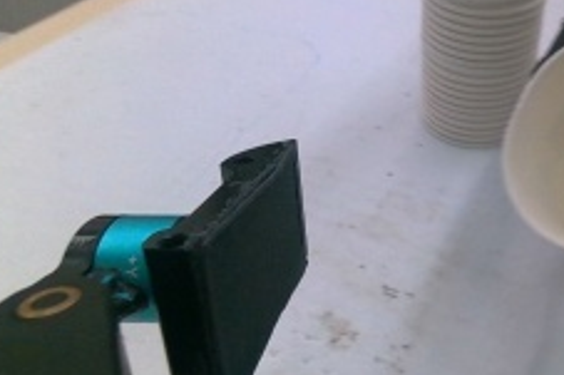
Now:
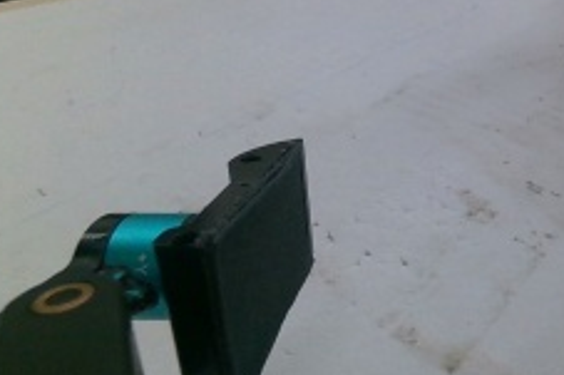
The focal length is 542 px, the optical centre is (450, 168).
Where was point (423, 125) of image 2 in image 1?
hidden
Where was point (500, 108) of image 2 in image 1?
[352, 196]
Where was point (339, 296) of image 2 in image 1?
out of view
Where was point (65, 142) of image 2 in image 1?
out of view
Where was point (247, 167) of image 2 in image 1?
on the gripper
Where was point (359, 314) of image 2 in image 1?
out of view
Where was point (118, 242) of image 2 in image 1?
on the gripper
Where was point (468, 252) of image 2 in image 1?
out of view
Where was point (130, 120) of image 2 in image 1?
out of view
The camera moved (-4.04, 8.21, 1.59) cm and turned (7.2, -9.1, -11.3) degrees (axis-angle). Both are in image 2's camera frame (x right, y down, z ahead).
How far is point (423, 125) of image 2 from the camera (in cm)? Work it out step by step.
Same point in image 1: hidden, so can't triangulate
Estimated depth: about 27.6 cm
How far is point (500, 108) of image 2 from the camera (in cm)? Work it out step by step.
Same point in image 1: (352, 196)
Lens distortion: small
Without the rotation = (352, 196) rotated by (-7.2, 9.1, 11.3) degrees = (428, 252)
Parallax in y = 252 - 108 = 144 px
Pixels from centre = 252 - 168 = 84 px
Depth = (focal length * move down - pixels from centre * move ahead) / parallax = (542 * 8.21 - 84 * 1.59) / 144 = (4449.82 - 133.56) / 144 = 4316.26 / 144 = 30.0 cm
